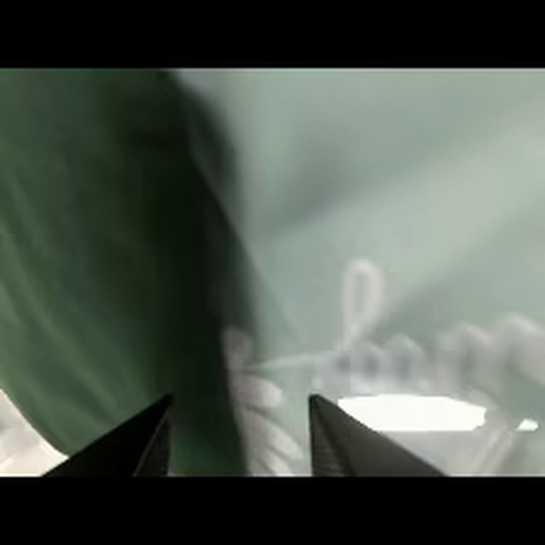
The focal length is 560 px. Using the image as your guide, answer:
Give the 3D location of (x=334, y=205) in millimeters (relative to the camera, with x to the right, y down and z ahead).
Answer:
(24, -24, 139)

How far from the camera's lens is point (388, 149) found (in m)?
0.121

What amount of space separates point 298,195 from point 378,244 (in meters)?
0.026

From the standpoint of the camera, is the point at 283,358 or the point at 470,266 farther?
the point at 283,358

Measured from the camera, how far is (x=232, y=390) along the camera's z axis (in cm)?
21.5

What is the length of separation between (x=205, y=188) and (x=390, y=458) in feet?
0.310

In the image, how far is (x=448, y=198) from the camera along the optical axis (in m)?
0.116

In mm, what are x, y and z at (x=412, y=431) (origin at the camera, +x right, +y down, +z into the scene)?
(50, 37, 160)

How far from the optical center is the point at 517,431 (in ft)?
0.443

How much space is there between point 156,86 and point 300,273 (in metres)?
0.070

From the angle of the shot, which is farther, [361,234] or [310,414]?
[310,414]

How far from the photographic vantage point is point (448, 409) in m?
0.147

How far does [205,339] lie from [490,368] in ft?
0.340

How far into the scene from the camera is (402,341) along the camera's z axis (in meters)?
0.145

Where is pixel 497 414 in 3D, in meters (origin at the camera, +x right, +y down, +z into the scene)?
(0.064, 0.027, 0.136)

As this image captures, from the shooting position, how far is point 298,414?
7.77 inches

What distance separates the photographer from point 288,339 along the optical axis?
0.180m

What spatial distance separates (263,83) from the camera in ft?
0.450

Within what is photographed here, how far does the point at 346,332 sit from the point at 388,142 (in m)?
0.057

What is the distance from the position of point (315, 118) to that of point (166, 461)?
11.6 centimetres
